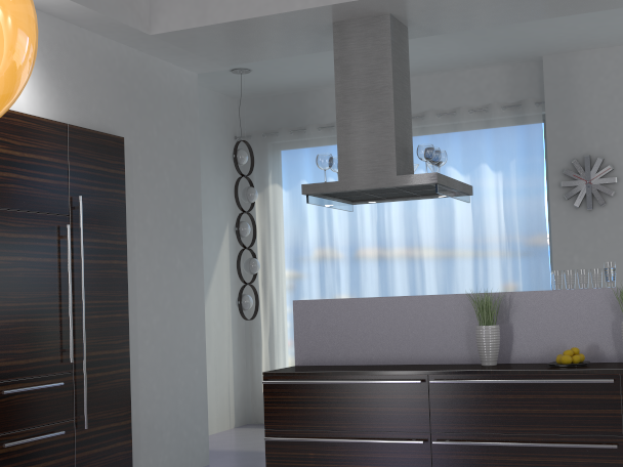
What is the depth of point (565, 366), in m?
5.31
